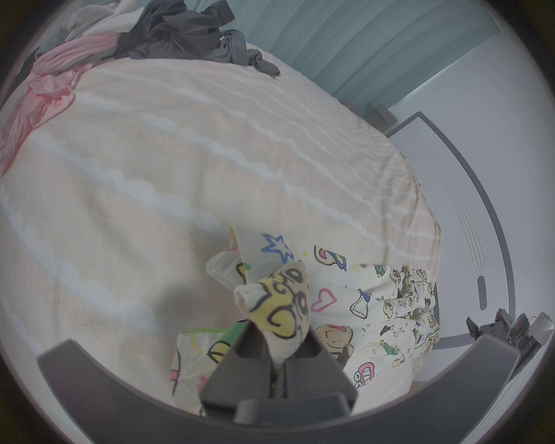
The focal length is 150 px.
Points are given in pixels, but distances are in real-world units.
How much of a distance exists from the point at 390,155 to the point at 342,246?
620mm

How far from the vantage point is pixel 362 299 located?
11.6 centimetres

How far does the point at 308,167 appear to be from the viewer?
208mm

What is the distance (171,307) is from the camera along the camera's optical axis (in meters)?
0.074

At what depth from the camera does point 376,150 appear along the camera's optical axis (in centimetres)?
54.8

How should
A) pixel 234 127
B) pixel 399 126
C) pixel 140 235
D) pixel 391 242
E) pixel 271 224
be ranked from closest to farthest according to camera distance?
pixel 140 235 < pixel 271 224 < pixel 234 127 < pixel 391 242 < pixel 399 126

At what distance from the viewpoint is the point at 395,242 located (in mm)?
297

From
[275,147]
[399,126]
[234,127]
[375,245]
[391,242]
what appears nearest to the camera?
[234,127]

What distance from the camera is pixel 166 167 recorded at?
0.102m

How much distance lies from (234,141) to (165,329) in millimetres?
179

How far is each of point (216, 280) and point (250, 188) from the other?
0.283 ft

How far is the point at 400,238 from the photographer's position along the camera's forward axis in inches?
12.74

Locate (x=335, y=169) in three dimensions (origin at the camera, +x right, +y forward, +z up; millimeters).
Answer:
(108, 257, 98)

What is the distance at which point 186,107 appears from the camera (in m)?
0.133

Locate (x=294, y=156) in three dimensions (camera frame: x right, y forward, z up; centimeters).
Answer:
(2.6, 20.1, 9.2)

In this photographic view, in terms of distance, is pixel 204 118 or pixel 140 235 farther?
pixel 204 118

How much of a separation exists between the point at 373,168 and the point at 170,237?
543 mm

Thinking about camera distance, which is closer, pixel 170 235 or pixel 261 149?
pixel 170 235

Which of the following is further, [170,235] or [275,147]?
[275,147]

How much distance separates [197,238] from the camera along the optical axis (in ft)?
0.321

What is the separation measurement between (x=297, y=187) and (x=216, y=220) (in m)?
0.106

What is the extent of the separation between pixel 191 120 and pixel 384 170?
0.600 meters

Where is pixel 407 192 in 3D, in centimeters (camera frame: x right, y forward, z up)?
(46.8, 42.3, 10.7)
